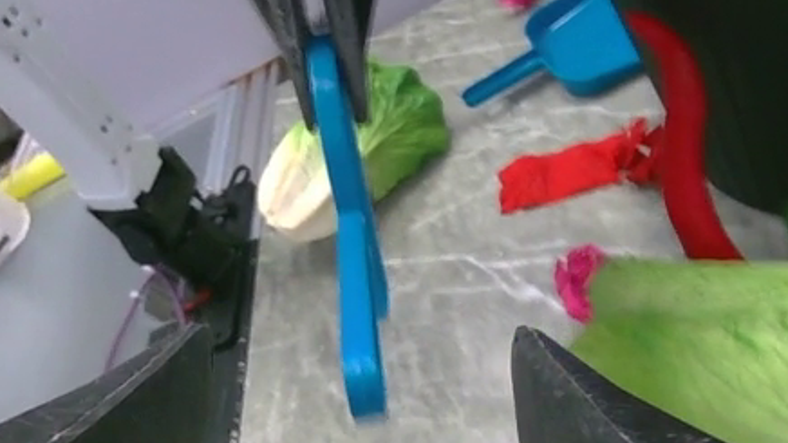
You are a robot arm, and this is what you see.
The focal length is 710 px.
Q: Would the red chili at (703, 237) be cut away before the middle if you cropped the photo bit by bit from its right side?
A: Yes.
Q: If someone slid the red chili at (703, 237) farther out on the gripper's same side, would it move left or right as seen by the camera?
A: Right.
